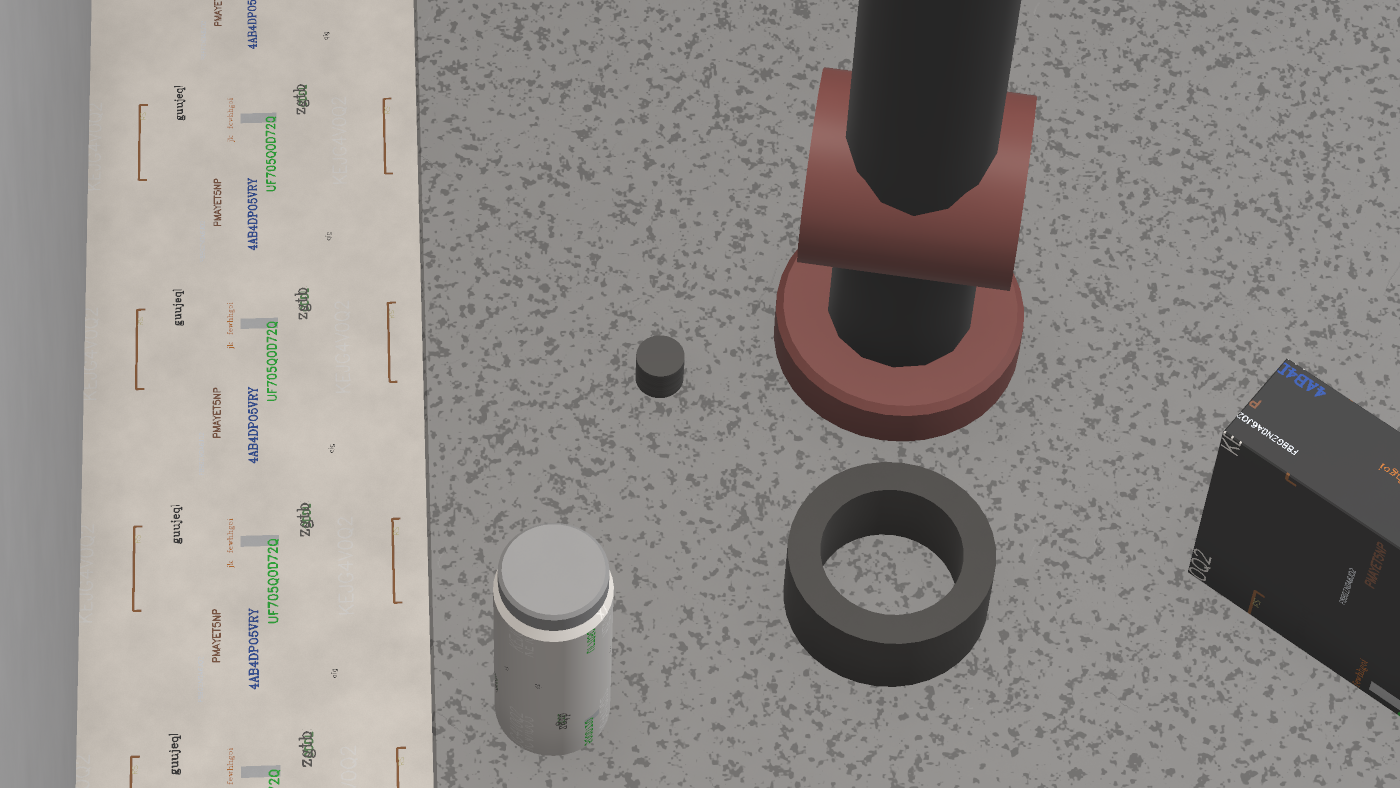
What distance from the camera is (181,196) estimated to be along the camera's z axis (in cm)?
369.0

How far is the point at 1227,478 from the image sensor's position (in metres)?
2.358

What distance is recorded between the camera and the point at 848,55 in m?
2.627

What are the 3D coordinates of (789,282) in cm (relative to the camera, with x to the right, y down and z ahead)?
(4.9, -6.1, 250.2)

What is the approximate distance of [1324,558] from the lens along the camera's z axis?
234.9 cm

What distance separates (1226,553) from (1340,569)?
83mm

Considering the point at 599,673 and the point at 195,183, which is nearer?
the point at 599,673

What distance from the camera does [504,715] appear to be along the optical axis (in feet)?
7.763

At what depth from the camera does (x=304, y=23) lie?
378.5 centimetres

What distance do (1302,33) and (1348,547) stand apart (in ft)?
1.414

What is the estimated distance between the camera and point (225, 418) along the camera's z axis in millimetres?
3581

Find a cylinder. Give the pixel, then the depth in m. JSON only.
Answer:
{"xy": [659, 366], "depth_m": 2.485}

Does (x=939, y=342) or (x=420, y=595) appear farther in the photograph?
(x=420, y=595)

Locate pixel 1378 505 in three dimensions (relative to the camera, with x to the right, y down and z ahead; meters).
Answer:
(0.345, 0.057, 2.308)

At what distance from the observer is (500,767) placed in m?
2.380

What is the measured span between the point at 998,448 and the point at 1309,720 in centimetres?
23.0

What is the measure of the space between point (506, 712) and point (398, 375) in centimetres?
126.7
